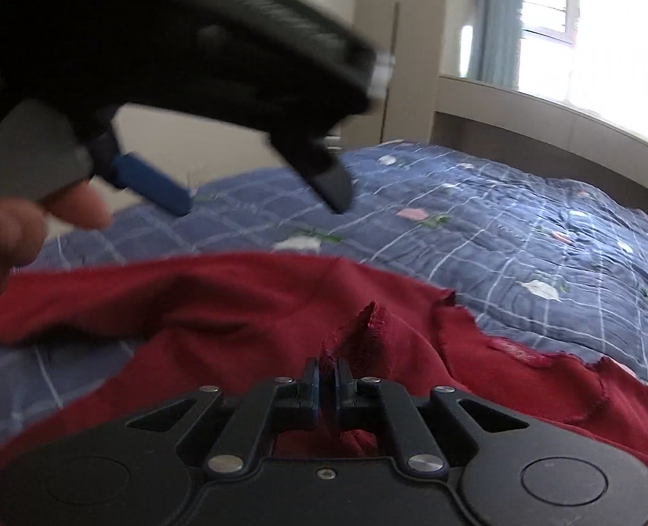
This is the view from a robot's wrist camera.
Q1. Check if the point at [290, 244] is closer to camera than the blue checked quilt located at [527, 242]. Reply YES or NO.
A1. YES

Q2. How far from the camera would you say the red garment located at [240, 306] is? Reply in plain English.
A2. The depth is 24.7 centimetres.

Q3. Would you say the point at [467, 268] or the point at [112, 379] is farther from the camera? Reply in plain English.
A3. The point at [467, 268] is the farther one.

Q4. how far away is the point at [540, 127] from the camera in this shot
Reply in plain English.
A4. Close to 126.7 centimetres.

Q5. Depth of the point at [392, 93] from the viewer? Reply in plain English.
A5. Maybe 165.4 centimetres.

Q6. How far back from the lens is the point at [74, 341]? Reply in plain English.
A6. I'd say 20.6 centimetres.

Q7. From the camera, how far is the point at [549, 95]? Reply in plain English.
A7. Somewhere near 153.4 centimetres.

